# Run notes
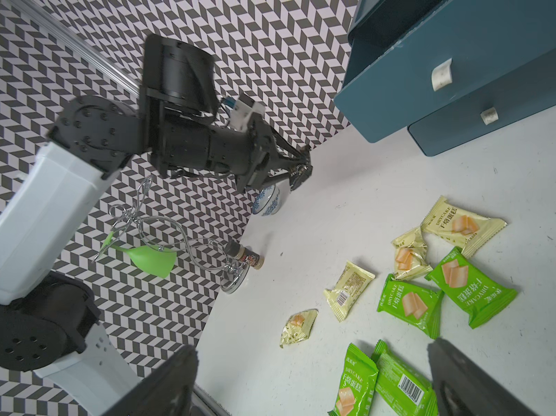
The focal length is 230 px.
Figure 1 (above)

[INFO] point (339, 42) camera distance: 51 centimeters
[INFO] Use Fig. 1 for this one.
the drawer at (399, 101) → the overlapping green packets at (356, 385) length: 29 centimeters
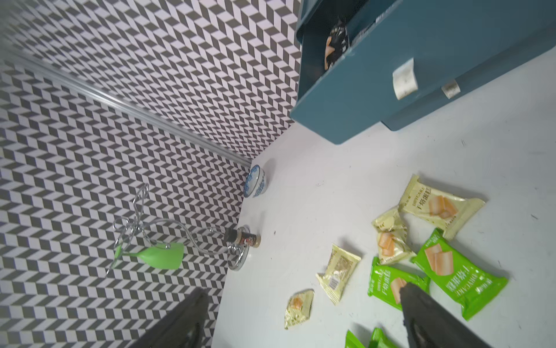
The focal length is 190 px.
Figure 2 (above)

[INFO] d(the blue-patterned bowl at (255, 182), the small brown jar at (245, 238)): 19 centimeters
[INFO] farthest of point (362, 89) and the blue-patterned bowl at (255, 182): The blue-patterned bowl at (255, 182)
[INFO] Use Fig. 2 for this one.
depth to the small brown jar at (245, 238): 57 centimeters
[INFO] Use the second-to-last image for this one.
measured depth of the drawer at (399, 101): 21 centimeters
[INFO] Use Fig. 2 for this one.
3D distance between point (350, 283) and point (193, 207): 66 centimeters
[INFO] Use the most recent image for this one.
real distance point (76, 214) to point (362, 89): 82 centimeters
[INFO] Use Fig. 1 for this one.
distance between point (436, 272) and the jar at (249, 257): 44 centimeters
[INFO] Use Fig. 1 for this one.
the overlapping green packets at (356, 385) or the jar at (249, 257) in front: The overlapping green packets
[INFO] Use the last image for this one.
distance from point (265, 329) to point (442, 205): 41 centimeters
